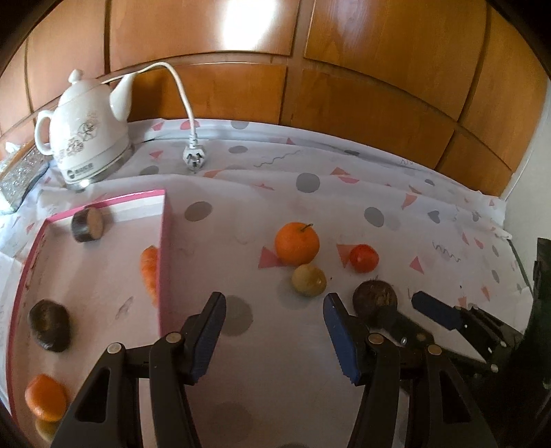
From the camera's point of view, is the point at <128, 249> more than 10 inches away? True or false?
false
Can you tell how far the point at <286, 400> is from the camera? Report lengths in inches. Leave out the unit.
4.4
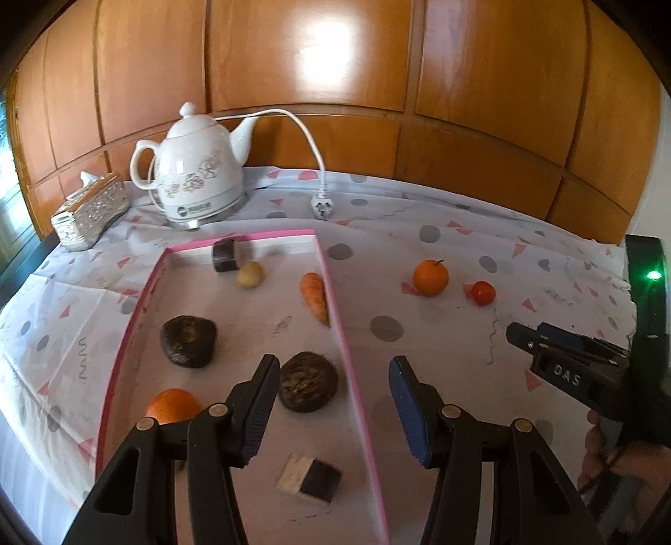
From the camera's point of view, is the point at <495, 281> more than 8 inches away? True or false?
true
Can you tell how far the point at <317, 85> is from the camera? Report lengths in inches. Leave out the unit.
13.2
